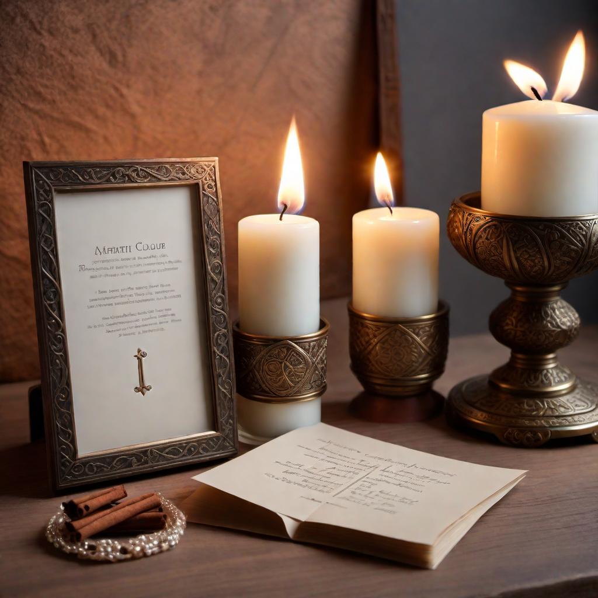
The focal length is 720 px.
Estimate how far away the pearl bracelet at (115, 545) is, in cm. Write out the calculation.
Edges: (47, 540), (186, 521)
Physical size ≈ 11.2 cm
Size in pixels = √((186 - 47)² + (540 - 521)²) = 140 px
Distance = focal length × physical size / size in pixels = 720 × 11.2 / 140 = 57.6 cm
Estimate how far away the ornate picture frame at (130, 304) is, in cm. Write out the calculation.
Edges: (119, 161), (147, 474)
Physical size ≈ 29.5 cm
Size in pixels = √((147 - 119)² + (474 - 161)²) = 314 px
Distance = focal length × physical size / size in pixels = 720 × 29.5 / 314 = 67.6 cm
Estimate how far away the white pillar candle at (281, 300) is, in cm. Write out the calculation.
Edges: (293, 118), (291, 431)
Physical size ≈ 33.6 cm
Size in pixels = √((293 - 291)² + (431 - 118)²) = 313 px
Distance = focal length × physical size / size in pixels = 720 × 33.6 / 313 = 77.3 cm
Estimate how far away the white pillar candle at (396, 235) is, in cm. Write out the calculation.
Edges: (379, 153), (379, 317)
Physical size ≈ 18.5 cm
Size in pixels = 317 - 153 = 164 px
Distance = focal length × physical size / size in pixels = 720 × 18.5 / 164 = 81.2 cm
